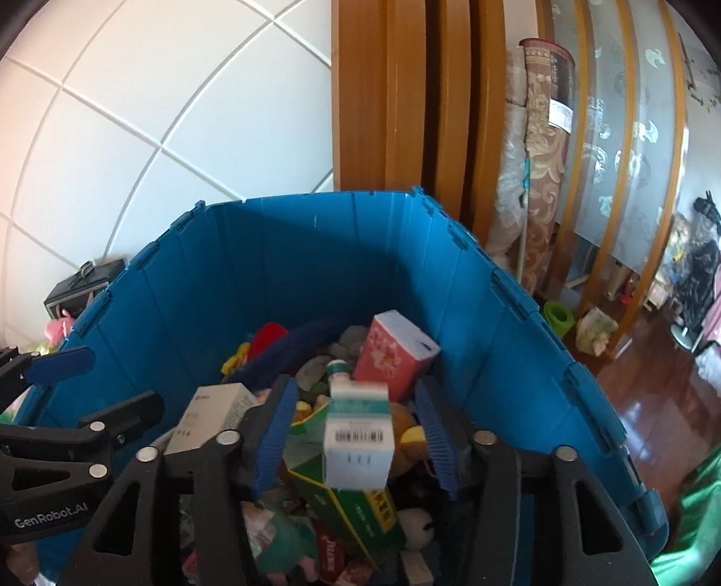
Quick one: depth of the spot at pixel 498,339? 22.4 centimetres
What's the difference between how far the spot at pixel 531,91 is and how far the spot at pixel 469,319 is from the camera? 38.5 centimetres
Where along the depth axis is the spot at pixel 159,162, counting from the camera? 53.7 centimetres
